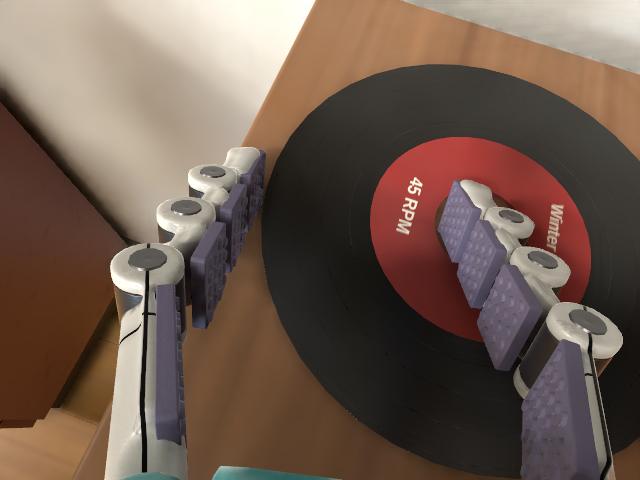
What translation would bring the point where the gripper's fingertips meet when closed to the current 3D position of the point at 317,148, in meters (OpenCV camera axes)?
(-0.014, -0.028, 0.029)

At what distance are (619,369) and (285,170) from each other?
0.14m

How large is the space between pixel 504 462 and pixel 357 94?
15.4 cm

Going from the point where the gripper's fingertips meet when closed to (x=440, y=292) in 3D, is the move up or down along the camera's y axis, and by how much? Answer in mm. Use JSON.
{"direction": "down", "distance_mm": 30}

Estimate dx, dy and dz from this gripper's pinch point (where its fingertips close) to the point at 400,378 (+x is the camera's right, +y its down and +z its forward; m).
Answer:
(0.015, 0.057, -0.005)

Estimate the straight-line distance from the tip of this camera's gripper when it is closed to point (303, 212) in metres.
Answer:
0.03

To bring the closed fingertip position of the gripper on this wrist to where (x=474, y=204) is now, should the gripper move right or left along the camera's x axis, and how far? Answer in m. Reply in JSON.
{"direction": "right", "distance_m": 0.039}

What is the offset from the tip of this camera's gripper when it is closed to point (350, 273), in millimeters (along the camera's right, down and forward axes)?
(-1, 23, 8)

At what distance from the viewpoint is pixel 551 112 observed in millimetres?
196

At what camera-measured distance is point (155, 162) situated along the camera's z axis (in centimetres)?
56.2

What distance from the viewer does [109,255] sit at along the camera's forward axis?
88.4 cm

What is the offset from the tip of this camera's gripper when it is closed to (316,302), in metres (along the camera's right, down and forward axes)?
(-0.014, 0.033, 0.003)

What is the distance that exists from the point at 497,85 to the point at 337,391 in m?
0.16

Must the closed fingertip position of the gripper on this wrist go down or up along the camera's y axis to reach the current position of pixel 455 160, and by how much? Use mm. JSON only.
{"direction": "up", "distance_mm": 24}

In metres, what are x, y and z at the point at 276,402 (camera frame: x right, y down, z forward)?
(-0.014, 0.054, 0.139)

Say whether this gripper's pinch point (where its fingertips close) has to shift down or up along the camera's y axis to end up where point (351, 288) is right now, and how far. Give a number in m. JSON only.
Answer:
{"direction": "down", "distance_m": 0.028}

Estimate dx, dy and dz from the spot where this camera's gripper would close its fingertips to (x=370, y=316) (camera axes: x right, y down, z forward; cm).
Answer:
(0.5, 3.8, 0.2)

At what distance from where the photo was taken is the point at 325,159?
176mm

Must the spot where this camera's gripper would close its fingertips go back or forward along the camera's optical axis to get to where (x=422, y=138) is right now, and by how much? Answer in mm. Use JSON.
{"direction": "forward", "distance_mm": 35}

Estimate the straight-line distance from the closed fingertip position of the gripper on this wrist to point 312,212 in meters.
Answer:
0.02
